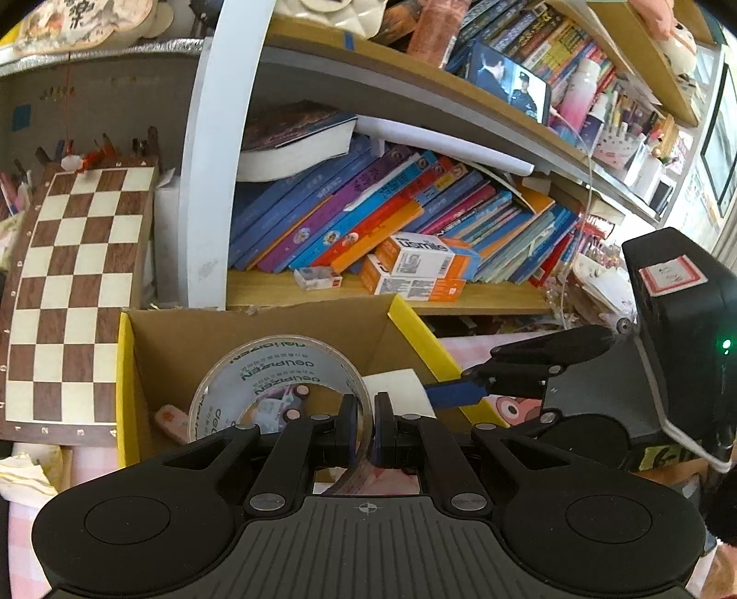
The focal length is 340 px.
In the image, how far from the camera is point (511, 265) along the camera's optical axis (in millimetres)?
605

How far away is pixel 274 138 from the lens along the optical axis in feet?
0.975

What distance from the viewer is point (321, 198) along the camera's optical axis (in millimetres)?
392

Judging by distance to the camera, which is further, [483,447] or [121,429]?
[121,429]

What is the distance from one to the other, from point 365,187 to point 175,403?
1.058 feet

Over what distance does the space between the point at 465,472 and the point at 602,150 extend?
62.5cm

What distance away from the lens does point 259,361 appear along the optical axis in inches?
6.25

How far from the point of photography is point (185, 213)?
26.2cm

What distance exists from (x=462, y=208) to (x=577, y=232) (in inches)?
13.84

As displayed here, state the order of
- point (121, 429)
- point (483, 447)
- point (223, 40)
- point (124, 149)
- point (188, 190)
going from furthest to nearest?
point (124, 149) → point (188, 190) → point (223, 40) → point (121, 429) → point (483, 447)

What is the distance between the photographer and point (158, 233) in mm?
321

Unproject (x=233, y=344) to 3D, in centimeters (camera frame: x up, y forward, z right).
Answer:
(-2.1, 26.2, -11.0)

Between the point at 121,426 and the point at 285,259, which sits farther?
the point at 285,259

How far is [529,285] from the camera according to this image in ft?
2.228

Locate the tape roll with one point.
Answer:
[281,392]

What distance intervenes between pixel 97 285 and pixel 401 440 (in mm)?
277

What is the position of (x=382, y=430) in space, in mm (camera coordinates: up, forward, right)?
(-35, 103, 4)

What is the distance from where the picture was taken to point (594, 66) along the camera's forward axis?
0.335m
